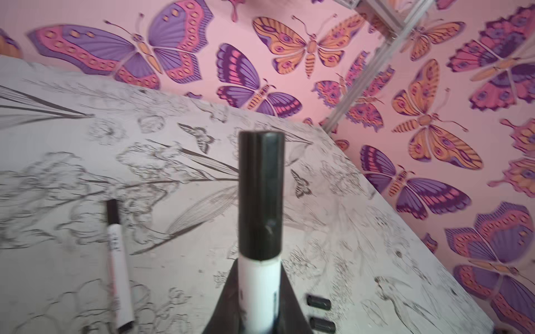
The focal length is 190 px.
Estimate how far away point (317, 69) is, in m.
0.638
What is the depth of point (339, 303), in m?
0.296
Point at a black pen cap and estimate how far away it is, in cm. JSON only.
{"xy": [112, 203], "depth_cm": 23.6}
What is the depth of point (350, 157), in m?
0.786
